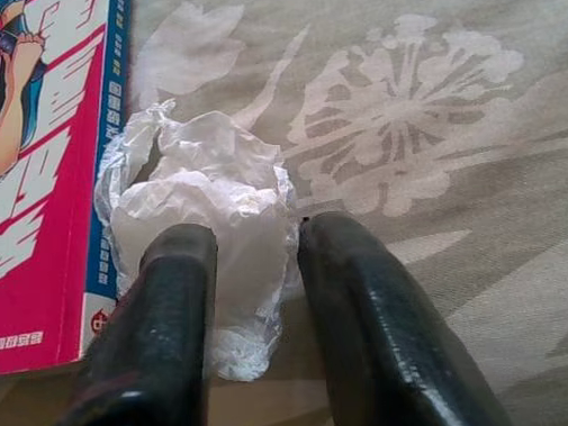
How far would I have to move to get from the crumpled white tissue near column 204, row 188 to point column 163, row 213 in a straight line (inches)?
roughly 0.5 in
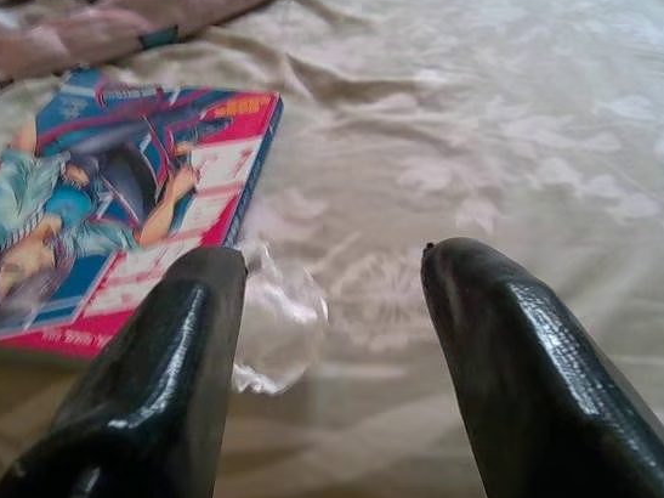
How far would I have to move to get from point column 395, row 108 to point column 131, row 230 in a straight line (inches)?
roughly 7.8 in
